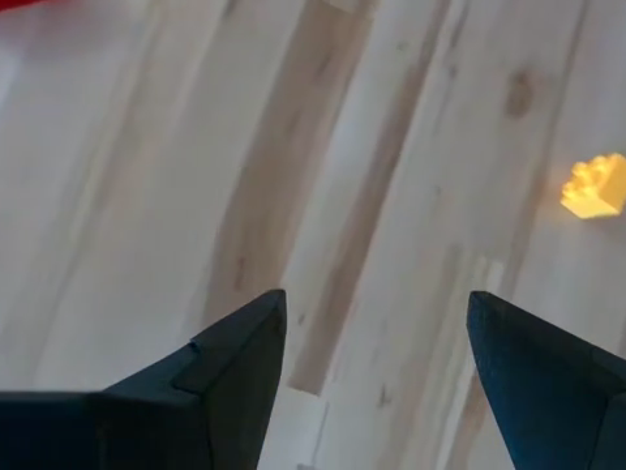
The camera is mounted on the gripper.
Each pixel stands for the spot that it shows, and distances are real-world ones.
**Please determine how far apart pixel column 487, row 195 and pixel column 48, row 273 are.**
The straight-line distance between pixel column 487, row 195 and pixel column 48, row 273 is 26.2 cm.

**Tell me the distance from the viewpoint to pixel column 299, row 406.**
The camera is separated from pixel column 299, row 406 by 24.7 cm.

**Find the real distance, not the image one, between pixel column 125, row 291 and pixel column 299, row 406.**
In the real scene, pixel column 125, row 291 and pixel column 299, row 406 are separated by 11.9 cm, point to point.

